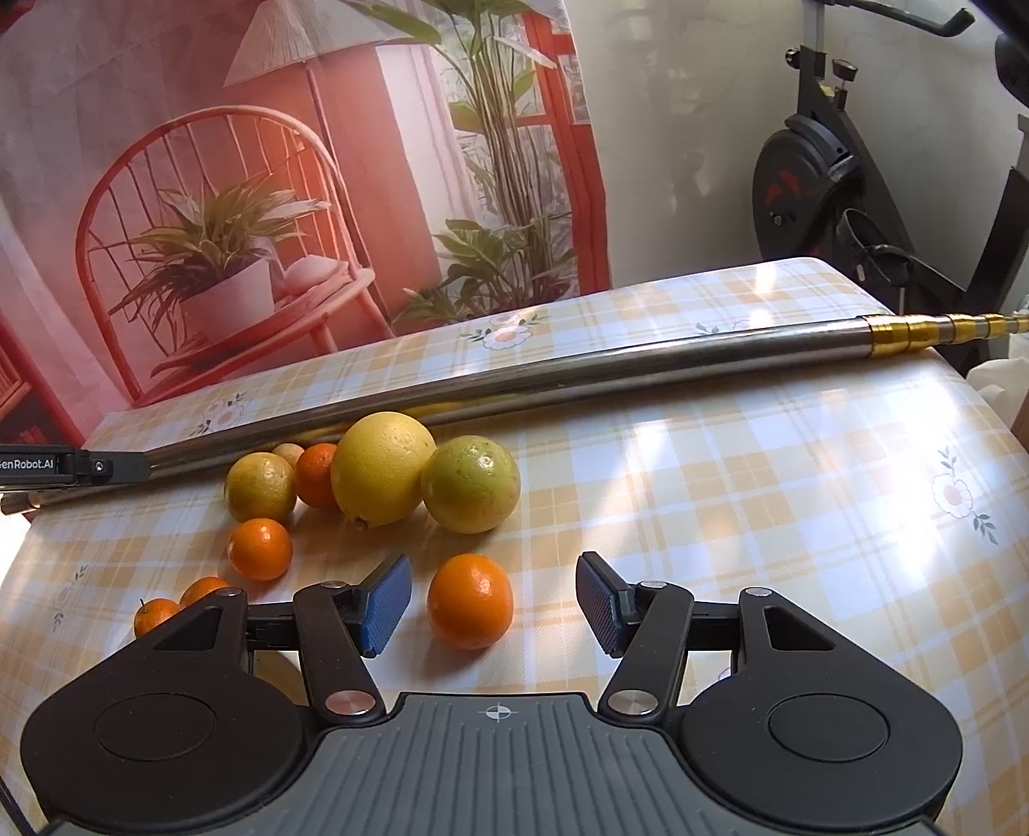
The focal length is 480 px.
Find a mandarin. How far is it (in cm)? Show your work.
Pixel: (317, 474)
Edges: (315, 444), (316, 508)
Size in the image = sqrt((316 - 315)^2 + (508 - 444)^2) = 64 px
Physical size ≈ 3.6 cm
Depth = focal length * physical size / size in the image = 480 * 3.6 / 64 = 27.0 cm
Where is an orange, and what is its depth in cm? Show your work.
Pixel: (470, 602)
Edges: (426, 601), (514, 601)
Size in the image = 514 - 426 = 88 px
Physical size ≈ 3.5 cm
Depth = focal length * physical size / size in the image = 480 * 3.5 / 88 = 19.1 cm
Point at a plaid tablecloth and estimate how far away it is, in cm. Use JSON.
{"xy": [772, 515], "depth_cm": 20.0}
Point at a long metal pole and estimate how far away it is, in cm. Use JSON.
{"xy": [579, 373], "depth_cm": 27.6}
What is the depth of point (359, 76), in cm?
50.9
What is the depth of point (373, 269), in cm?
70.1
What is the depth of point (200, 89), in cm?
39.9
